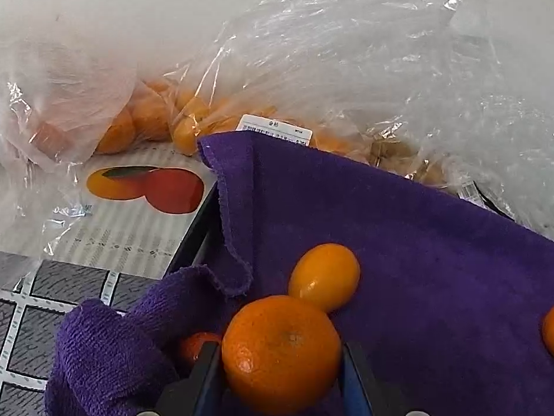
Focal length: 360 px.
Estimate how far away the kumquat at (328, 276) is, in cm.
17.4
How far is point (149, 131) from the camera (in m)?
0.271
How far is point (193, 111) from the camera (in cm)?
26.1
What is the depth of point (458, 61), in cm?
28.4
